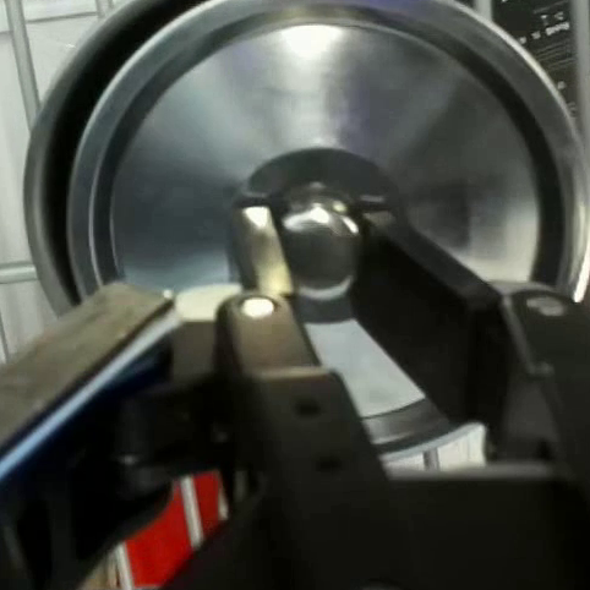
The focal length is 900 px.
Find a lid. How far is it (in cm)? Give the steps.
Location: (323, 87)
Edge pixels: (83, 131), (573, 133)
Apparent size = √((573 - 83)² + (133 - 131)²) = 490 px
Real size ≈ 9.6 cm
Depth = focal length · real size / apparent size = 900 · 9.6 / 490 = 17.6 cm
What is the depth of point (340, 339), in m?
0.184
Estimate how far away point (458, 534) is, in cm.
8.6
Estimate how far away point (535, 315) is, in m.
0.121
